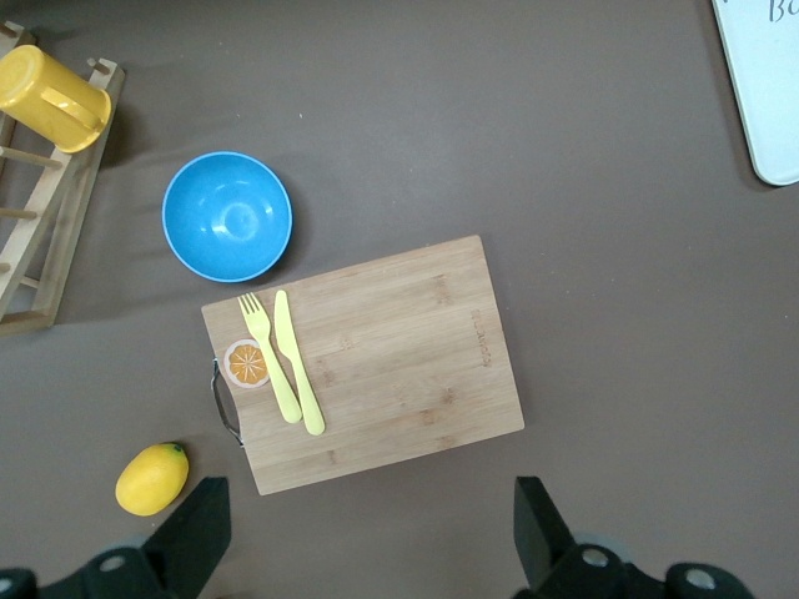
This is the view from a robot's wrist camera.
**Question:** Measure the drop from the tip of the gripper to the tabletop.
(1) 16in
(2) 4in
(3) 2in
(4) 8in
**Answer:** (1) 16in

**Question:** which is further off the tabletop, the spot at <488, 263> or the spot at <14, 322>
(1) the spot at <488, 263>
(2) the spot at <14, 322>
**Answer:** (2) the spot at <14, 322>

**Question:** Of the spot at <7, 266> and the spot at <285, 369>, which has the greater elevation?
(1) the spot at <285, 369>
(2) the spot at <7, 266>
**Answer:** (2) the spot at <7, 266>

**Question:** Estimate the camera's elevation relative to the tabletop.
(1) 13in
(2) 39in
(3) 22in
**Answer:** (3) 22in

